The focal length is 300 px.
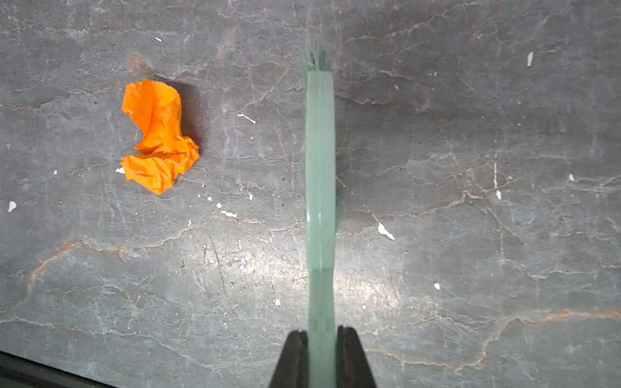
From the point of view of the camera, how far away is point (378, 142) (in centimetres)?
22.1

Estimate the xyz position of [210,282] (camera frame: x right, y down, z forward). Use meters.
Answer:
(-0.083, 0.069, 0.261)

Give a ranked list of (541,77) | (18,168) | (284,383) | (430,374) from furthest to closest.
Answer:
1. (18,168)
2. (430,374)
3. (541,77)
4. (284,383)

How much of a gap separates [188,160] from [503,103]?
0.235 metres

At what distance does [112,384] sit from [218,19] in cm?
31.7

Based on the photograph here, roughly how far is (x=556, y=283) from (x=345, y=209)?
0.524 ft

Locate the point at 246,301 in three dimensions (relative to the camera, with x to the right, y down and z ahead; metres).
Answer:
(-0.052, 0.083, 0.258)

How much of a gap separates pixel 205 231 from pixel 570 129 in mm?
280

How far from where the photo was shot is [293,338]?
0.089 meters

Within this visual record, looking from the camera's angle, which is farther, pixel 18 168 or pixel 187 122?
pixel 18 168

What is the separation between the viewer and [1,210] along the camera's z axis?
11.20 inches

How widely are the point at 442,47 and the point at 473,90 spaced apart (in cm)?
3.6

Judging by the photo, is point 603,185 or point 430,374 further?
point 430,374

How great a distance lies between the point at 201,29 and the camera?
22.9 cm

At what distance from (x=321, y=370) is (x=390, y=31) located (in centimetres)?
20.5

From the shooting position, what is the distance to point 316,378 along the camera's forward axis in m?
0.078

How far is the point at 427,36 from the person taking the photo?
204 millimetres

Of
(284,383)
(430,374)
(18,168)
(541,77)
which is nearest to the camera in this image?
(284,383)

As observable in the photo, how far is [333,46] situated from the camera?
21.5 cm

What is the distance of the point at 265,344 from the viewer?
0.262 meters

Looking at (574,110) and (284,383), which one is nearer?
(284,383)

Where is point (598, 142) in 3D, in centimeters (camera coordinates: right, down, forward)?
(19.6, -3.3, 19.7)

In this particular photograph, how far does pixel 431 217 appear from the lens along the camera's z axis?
223mm
